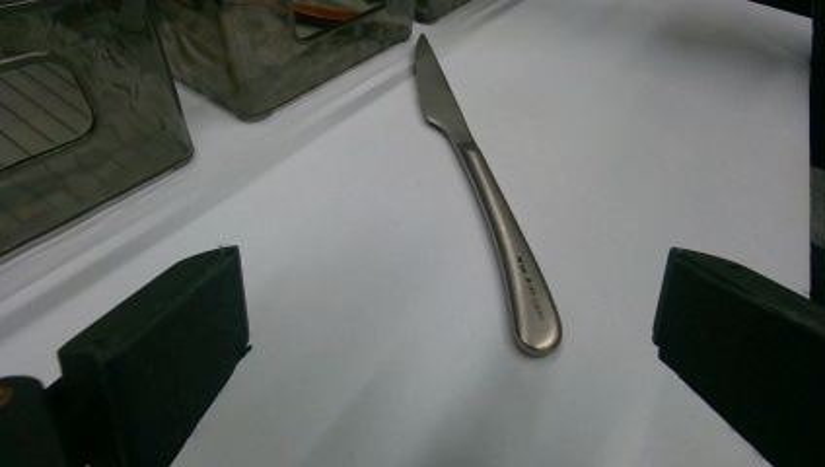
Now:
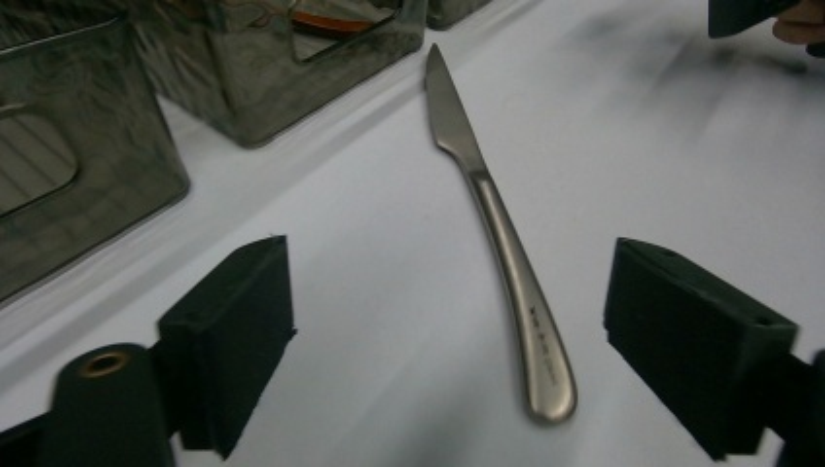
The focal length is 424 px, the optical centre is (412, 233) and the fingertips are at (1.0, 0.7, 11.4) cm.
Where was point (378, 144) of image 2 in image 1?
[371, 120]
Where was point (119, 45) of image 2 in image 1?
[139, 10]
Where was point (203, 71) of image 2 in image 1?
[211, 47]
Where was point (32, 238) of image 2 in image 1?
[38, 192]
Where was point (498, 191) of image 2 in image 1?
[486, 160]
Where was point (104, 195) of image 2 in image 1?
[109, 157]
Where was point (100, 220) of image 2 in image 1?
[106, 180]
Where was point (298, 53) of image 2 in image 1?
[298, 32]
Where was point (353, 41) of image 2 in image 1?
[345, 26]
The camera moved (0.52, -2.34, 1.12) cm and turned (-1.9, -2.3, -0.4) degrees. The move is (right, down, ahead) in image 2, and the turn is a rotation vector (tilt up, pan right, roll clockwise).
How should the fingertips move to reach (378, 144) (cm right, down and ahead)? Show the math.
Match in image 1: (371, 120)
Lens distortion: small
Without the rotation = (371, 120) rotated by (1.9, 2.3, 0.4) degrees = (389, 105)
Parallax in y = 105 - 144 = -39 px
Pixels from centre = 105 - 233 = -128 px
Depth = (focal length * move down - pixels from centre * move ahead) / parallax = (424 * (-2.34) - (-128) * 1.12) / (-39) = (-992.16 - (-143.36)) / (-39) = -848.8 / (-39) = 21.8 cm
Right of the camera = (x - centre x) * depth / focal length = (378 - 412) * 21.8 / 424 = -1.7 cm
Down from the camera = (y - centre y) * depth / focal length = (144 - 233) * 21.8 / 424 = -4.6 cm
From the fingertips = (right, down, depth) - fingertips = (-1.7, -4.6, 21.8) - (1.0, 0.7, 11.4) = (-2.7, -5.3, 10.4) cm
Between the fingers? no
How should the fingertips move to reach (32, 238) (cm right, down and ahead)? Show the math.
Match in image 1: (38, 192)
Lens distortion: small
Without the rotation = (38, 192) rotated by (1.9, 2.3, 0.4) degrees = (66, 177)
Parallax in y = 177 - 238 = -61 px
Pixels from centre = 177 - 233 = -56 px
Depth = (focal length * move down - pixels from centre * move ahead) / parallax = (424 * (-2.34) - (-56) * 1.12) / (-61) = (-992.16 - (-62.72)) / (-61) = -929.44 / (-61) = 15.2 cm
Right of the camera: about -13.8 cm
Down from the camera: about 0.2 cm
From the fingertips = (right, down, depth) - fingertips = (-13.8, 0.2, 15.2) - (1.0, 0.7, 11.4) = (-14.8, -0.5, 3.8) cm
Between the fingers? no
